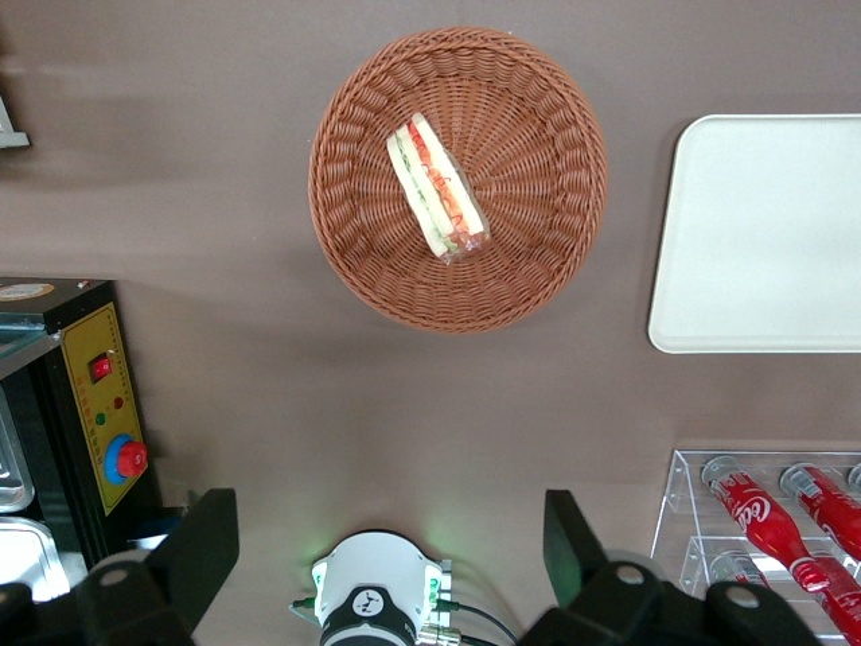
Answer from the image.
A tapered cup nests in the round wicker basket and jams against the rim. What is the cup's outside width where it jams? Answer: approximately 27 centimeters
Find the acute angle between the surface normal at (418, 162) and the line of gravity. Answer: approximately 46°
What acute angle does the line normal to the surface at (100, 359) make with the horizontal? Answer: approximately 1°
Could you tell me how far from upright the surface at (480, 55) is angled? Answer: approximately 25°
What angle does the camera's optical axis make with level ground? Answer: approximately 69°
